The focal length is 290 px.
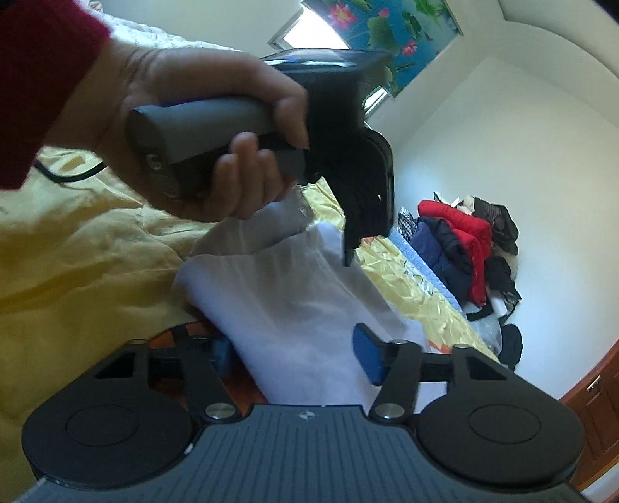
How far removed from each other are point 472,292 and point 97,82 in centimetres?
176.2

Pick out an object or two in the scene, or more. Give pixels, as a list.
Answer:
- pale lavender cotton garment (294, 310)

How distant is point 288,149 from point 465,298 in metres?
1.661

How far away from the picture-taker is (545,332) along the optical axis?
1.446 meters

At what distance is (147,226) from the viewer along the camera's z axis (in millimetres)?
164

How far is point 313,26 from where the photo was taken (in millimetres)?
1604

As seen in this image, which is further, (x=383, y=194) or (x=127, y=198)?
(x=383, y=194)

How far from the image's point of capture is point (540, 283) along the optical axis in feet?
5.109

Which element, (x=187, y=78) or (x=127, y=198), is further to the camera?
(x=127, y=198)

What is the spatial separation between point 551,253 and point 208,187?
2319 mm

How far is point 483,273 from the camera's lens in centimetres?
143.3

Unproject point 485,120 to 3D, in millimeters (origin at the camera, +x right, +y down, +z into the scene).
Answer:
(1703, -1302, 2104)

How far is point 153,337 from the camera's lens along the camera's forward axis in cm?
11.5

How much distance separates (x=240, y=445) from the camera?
0.045 meters

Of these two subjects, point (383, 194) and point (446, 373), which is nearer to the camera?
point (446, 373)

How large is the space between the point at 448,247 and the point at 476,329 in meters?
0.524

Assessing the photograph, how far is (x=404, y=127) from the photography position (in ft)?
8.336

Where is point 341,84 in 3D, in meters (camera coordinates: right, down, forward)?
(0.021, -0.102, 0.146)
